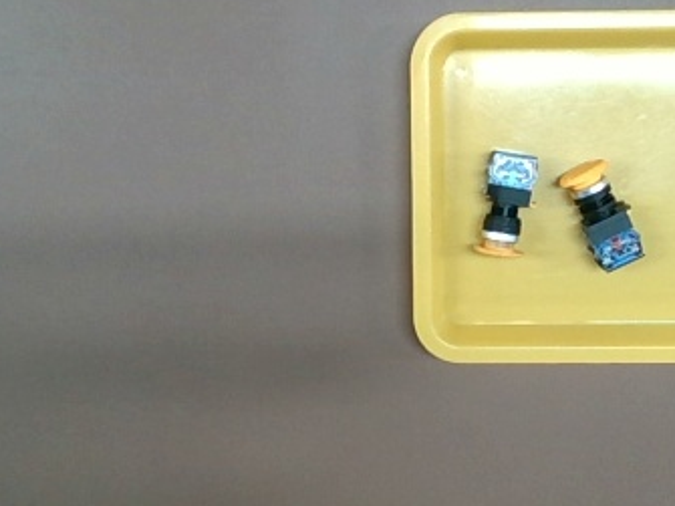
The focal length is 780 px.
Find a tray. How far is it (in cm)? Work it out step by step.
Pixel: (623, 345)
Opposite edges: (640, 11), (644, 362)
Size in the image = √((644 − 640)² + (362 − 11)²) = 351 px
Physical size ≈ 26.6 cm
Distance from the camera = focal length × physical size ÷ size in the image = 780 × 26.6 ÷ 351 = 59.1 cm
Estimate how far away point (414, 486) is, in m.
0.67
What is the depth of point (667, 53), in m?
0.59
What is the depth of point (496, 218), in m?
0.59
